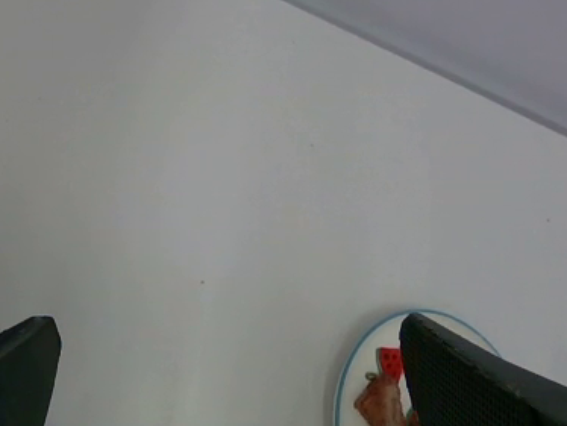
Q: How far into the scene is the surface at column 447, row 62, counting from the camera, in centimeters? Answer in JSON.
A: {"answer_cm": 70.4}
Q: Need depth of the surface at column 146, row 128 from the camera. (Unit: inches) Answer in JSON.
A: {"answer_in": 18.9}
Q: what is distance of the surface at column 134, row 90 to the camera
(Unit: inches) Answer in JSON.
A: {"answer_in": 19.2}
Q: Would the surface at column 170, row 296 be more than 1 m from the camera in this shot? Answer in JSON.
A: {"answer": false}
